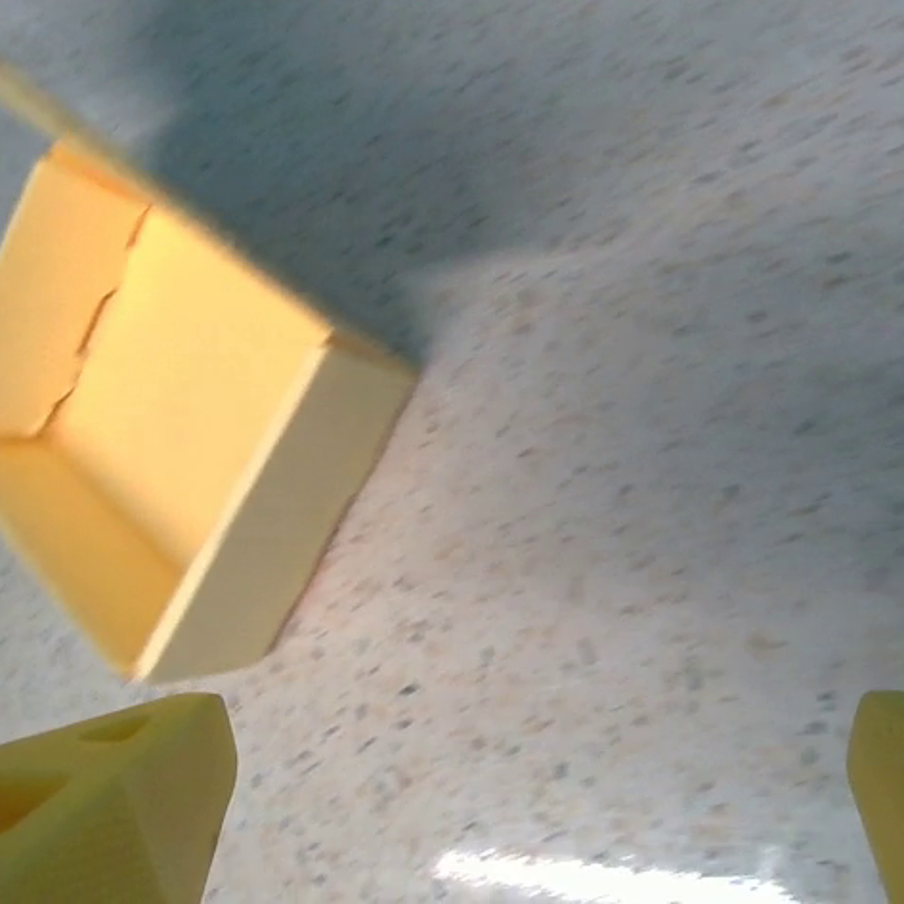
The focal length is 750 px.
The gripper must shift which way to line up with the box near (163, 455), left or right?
left
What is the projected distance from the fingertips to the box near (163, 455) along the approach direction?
16.4 cm
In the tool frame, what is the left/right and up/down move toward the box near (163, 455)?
left: 12.9 cm, down: 4.4 cm
